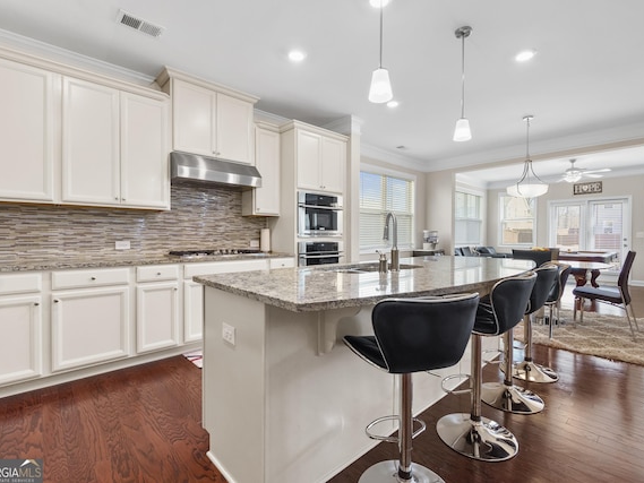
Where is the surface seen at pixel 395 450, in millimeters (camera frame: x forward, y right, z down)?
(1736, 391, 1108)

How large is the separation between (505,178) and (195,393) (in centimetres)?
882

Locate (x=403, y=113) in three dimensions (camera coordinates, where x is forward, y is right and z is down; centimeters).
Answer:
(433, 108, -169)

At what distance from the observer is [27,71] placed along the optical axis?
2.51m

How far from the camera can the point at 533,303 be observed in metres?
2.14

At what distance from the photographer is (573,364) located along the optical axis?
2.83 m

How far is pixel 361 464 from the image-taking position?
5.37 feet

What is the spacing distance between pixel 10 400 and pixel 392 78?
4.11 metres

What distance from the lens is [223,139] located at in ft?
11.5

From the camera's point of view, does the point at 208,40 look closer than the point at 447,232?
Yes

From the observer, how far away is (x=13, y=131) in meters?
2.46

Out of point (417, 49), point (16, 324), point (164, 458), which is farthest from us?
point (417, 49)

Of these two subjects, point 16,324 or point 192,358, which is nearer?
point 16,324

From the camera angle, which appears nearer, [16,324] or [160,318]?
[16,324]

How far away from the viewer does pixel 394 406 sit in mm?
1877

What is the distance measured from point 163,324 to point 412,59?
329cm

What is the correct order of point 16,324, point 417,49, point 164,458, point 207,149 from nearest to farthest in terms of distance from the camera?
point 164,458 → point 16,324 → point 417,49 → point 207,149

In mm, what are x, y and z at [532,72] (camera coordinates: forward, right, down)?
(3191, 2080, -1665)

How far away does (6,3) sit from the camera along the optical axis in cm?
234

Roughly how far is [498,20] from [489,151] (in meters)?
4.02

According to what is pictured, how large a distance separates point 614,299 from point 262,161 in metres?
4.22

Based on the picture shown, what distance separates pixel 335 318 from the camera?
147 centimetres

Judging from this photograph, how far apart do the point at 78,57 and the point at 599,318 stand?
6.51m
